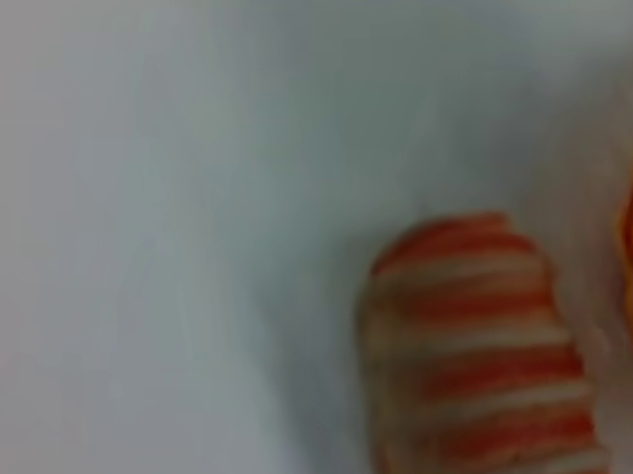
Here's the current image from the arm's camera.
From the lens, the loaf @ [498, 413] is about 22.2 centimeters away.
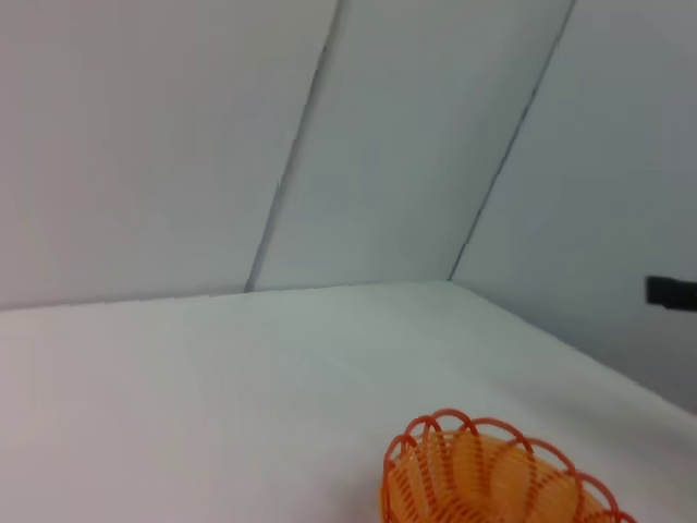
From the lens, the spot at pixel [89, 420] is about 33.7 centimeters away.
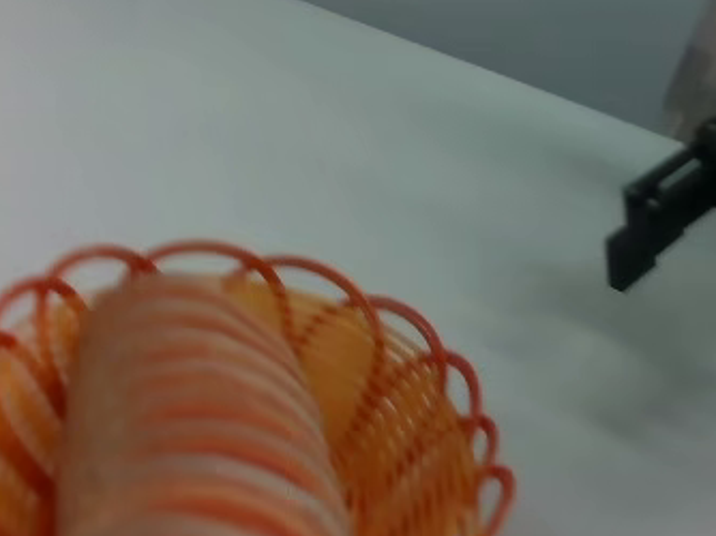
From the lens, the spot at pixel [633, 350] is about 51.4 centimeters away.
